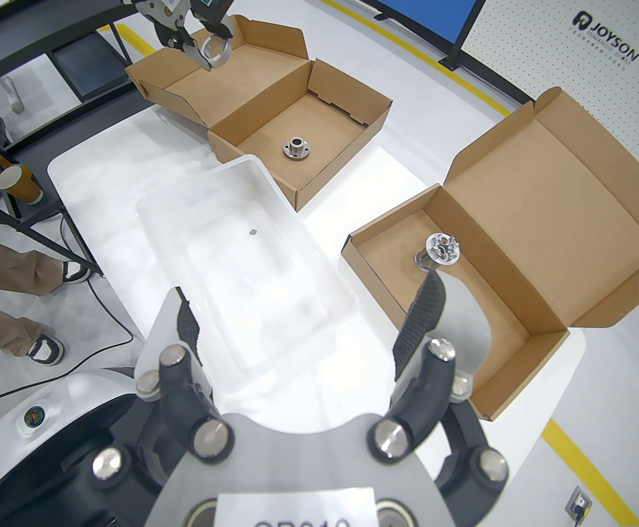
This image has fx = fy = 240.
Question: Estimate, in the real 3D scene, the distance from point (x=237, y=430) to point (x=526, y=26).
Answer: 1.982 m

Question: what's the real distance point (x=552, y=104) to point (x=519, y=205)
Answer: 0.205 m

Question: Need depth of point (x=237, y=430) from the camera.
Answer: 0.057 m

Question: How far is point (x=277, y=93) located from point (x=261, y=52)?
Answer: 0.153 m

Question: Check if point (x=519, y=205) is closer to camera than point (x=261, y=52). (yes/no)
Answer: Yes

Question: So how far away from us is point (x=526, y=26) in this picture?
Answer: 1.085 m

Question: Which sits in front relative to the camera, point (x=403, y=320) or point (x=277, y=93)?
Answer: Point (x=403, y=320)

